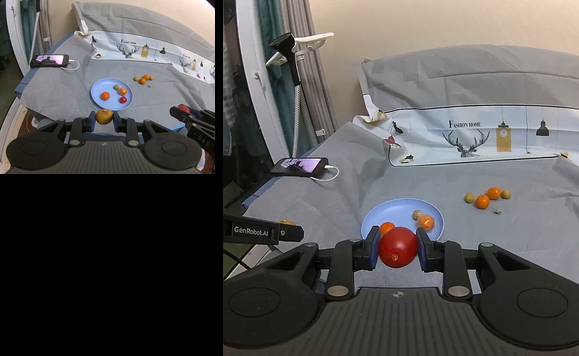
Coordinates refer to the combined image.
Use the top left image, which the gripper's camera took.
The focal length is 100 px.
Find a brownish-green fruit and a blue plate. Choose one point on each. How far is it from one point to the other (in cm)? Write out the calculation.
Brownish-green fruit: pixel (104, 116), depth ≈ 12.7 cm
Blue plate: pixel (97, 88), depth ≈ 48.2 cm
Offset in the image plane ≈ 5.5 cm
Depth offset = 48.2 − 12.7 = 35.5 cm
Total distance = √(offset in the image plane² + depth offset²) = √(5.5² + 35.5²) = 35.9 cm
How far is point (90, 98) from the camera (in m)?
0.435
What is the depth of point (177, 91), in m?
0.546
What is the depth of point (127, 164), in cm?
4.1
